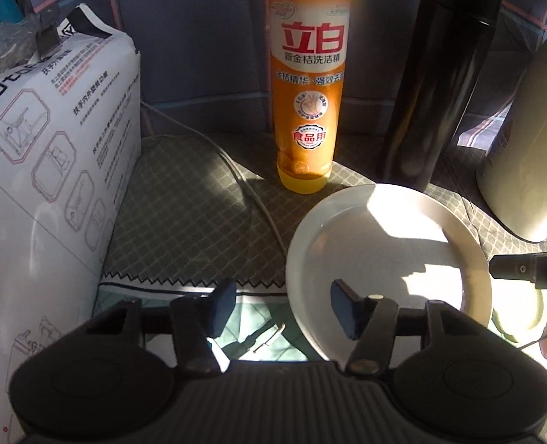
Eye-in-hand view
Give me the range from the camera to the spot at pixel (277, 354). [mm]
Roughly 188 mm from the viewpoint.

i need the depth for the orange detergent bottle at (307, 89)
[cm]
Its depth is about 18.0 cm.

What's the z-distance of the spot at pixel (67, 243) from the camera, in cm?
The depth is 16.2 cm.

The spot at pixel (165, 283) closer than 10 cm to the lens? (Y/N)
N

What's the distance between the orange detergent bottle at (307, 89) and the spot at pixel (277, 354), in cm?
About 19.2 cm.

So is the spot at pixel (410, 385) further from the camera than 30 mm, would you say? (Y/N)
Y

